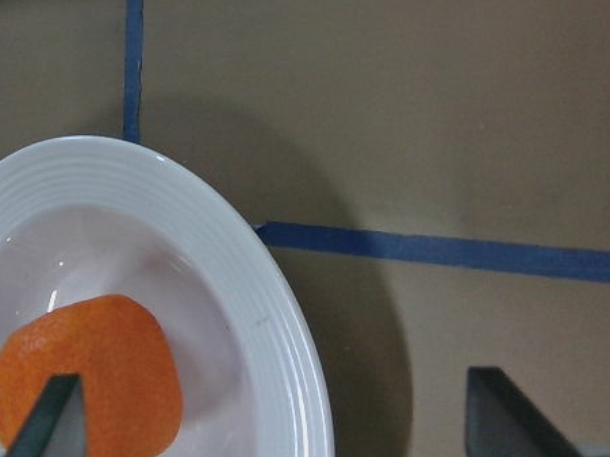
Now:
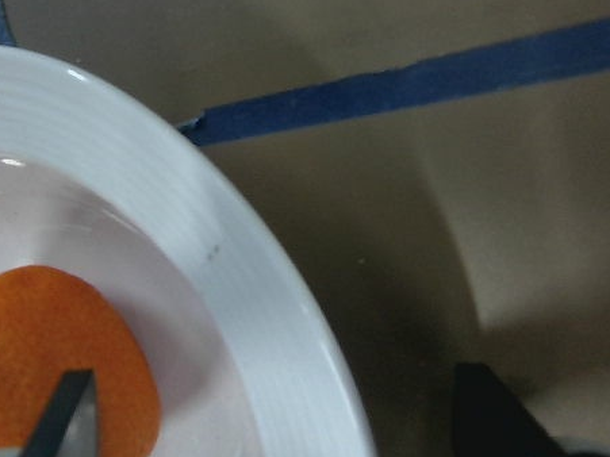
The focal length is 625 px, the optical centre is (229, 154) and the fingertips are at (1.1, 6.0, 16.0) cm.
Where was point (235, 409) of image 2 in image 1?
[235, 429]
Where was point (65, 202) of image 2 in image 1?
[149, 255]
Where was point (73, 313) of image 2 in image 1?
[147, 335]
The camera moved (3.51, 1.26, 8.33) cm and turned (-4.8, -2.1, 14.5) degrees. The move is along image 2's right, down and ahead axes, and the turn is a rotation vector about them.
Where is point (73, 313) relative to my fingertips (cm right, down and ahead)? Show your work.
Match in image 1: (147, 335)
Lens distortion: small
With the camera's turn undone = (147, 335) rotated by (4.8, 2.1, -14.5) degrees = (212, 291)
Parallax in x = 212 − 73 = 139 px
Pixels from centre = 212 − 229 = -17 px
Depth = (focal length × move right − pixels from centre × move ahead) / parallax = (625 × 3.51 − (-17) × 8.33) / 139 = (2193.75 − (-141.61)) / 139 = 2335.36 / 139 = 16.8 cm
Right of the camera = (x − centre x) × depth / focal length = (73 − 229) × 16.8 / 625 = -4.2 cm
Down from the camera = (y − centre y) × depth / focal length = (313 − 154) × 16.8 / 625 = 4.3 cm
Offset = (right, down, depth) − fingertips = (-4.2, 4.3, 16.8) − (1.1, 6.0, 16.0) = (-5.3, -1.7, 0.8) cm
Between the fingers? no
